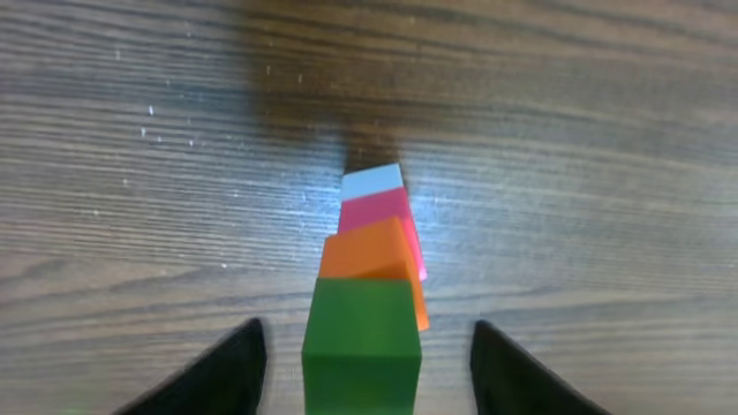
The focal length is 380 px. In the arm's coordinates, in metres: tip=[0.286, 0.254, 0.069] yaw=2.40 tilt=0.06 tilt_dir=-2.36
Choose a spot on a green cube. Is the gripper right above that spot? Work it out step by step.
Green cube: at (360, 339)
Spot straight below the gripper: (368, 327)
Offset right in the image ≈ -0.001 m
Offset up in the image ≈ 0.010 m, after correcting for the viewing angle (in raw pixels, the point is below the landing spot)
Image right, in the arm's axes = (cos(yaw), sin(yaw)) = (cos(2.40), sin(2.40)) = (-0.737, 0.675)
Image up, in the arm's axes = (-sin(yaw), cos(yaw)) = (-0.675, -0.737)
Move = offset right * image right + offset up * image up = -0.001 * (-0.737, 0.675) + 0.010 * (-0.675, -0.737) = (-0.006, -0.008) m
Target = tip + move = (0.286, 0.254) + (-0.006, -0.008) = (0.280, 0.246) m
Distance to move = sqrt((-0.006)^2 + (-0.008)^2) = 0.010 m
Lined up (within 0.02 m)? 0.010 < 0.02, so yes
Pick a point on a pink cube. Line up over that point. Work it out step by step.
Pink cube: at (375, 210)
Spot straight below the gripper: (368, 327)
Offset right in the image ≈ 0.002 m
Offset up in the image ≈ 0.013 m
Image right, in the arm's axes = (cos(yaw), sin(yaw)) = (cos(2.40), sin(2.40)) = (-0.737, 0.675)
Image up, in the arm's axes = (-sin(yaw), cos(yaw)) = (-0.675, -0.737)
Move = offset right * image right + offset up * image up = 0.002 * (-0.737, 0.675) + 0.013 * (-0.675, -0.737) = (-0.010, -0.008) m
Target = tip + move = (0.286, 0.254) + (-0.010, -0.008) = (0.276, 0.246) m
Distance to move = sqrt((-0.010)^2 + (-0.008)^2) = 0.013 m
Lined up already (within 0.02 m)? 0.013 < 0.02, so yes
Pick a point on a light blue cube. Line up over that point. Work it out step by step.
Light blue cube: at (371, 182)
Spot straight below the gripper: (368, 327)
Offset right in the image ≈ 0.001 m
Offset up in the image ≈ 0.014 m
Image right, in the arm's axes = (cos(yaw), sin(yaw)) = (cos(2.40), sin(2.40)) = (-0.737, 0.675)
Image up, in the arm's axes = (-sin(yaw), cos(yaw)) = (-0.675, -0.737)
Move = offset right * image right + offset up * image up = 0.001 * (-0.737, 0.675) + 0.014 * (-0.675, -0.737) = (-0.010, -0.010) m
Target = tip + move = (0.286, 0.254) + (-0.010, -0.010) = (0.276, 0.244) m
Distance to move = sqrt((-0.010)^2 + (-0.010)^2) = 0.014 m
Lined up already (within 0.02 m)? 0.014 < 0.02, so yes
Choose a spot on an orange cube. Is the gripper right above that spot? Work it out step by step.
Orange cube: at (367, 256)
Spot straight below the gripper: (368, 327)
Offset right in the image ≈ 0.000 m
Offset up in the image ≈ 0.012 m
Image right, in the arm's axes = (cos(yaw), sin(yaw)) = (cos(2.40), sin(2.40)) = (-0.737, 0.675)
Image up, in the arm's axes = (-sin(yaw), cos(yaw)) = (-0.675, -0.737)
Move = offset right * image right + offset up * image up = 0.000 * (-0.737, 0.675) + 0.012 * (-0.675, -0.737) = (-0.008, -0.009) m
Target = tip + move = (0.286, 0.254) + (-0.008, -0.009) = (0.278, 0.245) m
Distance to move = sqrt((-0.008)^2 + (-0.009)^2) = 0.012 m
Lined up (within 0.02 m)? 0.012 < 0.02, so yes
